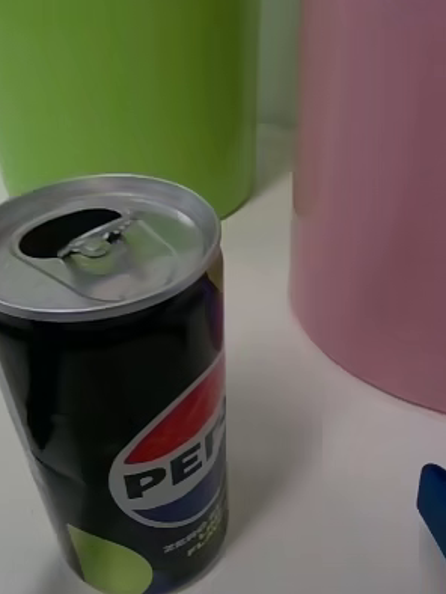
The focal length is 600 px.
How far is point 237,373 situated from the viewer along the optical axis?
23.1cm

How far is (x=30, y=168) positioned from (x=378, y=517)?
0.222 metres

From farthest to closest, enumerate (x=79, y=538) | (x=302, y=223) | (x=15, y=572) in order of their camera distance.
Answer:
(x=302, y=223) > (x=15, y=572) > (x=79, y=538)

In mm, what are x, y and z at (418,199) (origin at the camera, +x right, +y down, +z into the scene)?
(57, -28, 176)

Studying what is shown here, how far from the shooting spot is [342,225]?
20.2cm

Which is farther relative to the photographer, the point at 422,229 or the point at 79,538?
the point at 422,229

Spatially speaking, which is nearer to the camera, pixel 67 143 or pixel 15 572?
pixel 15 572

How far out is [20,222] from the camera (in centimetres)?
12.7

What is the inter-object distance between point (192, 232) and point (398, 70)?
82 millimetres

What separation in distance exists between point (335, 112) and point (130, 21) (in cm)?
10.7

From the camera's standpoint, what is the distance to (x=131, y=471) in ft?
0.408

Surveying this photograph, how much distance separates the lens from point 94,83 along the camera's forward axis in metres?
0.255

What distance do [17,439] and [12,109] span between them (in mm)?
156

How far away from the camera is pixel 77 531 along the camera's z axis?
14.2 centimetres

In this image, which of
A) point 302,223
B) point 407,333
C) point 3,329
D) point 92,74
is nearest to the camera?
point 3,329

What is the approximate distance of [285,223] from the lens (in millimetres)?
321

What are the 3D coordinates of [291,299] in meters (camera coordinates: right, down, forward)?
(0.030, 0.001, 0.261)

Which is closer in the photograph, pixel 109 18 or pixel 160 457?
pixel 160 457

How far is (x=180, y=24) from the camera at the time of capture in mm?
250

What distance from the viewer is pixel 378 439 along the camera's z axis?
204 mm

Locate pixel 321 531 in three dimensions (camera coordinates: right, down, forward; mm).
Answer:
(30, 70, 176)

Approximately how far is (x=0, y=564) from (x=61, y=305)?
106 mm
